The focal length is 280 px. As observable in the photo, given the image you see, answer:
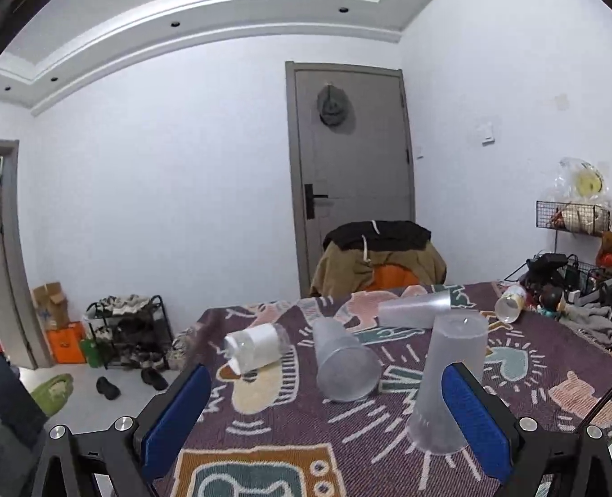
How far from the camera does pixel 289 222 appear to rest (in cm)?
188.4

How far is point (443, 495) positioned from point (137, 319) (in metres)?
2.041

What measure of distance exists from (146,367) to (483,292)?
1.959m

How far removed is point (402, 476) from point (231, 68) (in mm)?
2216

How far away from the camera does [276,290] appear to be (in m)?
1.952

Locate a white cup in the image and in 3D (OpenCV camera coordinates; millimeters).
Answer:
(254, 342), at (-84, 149, 425)

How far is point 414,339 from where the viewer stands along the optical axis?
48.4cm

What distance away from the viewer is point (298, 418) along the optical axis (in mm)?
308

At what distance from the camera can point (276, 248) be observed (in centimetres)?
190.2

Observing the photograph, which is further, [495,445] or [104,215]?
[104,215]

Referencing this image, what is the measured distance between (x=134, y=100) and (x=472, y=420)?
2352 millimetres

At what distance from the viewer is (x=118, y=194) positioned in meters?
1.674

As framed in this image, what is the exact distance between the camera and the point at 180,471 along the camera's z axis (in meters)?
0.210

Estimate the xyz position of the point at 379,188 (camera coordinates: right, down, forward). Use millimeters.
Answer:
(522, -444, 1925)

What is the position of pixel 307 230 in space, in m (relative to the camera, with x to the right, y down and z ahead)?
(0.010, -0.123, 1.901)

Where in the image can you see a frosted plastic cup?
(443, 355)

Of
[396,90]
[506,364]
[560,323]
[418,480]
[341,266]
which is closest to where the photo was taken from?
[418,480]

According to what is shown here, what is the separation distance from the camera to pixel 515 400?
257 millimetres

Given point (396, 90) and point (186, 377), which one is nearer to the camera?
point (186, 377)

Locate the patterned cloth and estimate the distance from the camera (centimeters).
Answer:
[277, 425], 29.7 centimeters
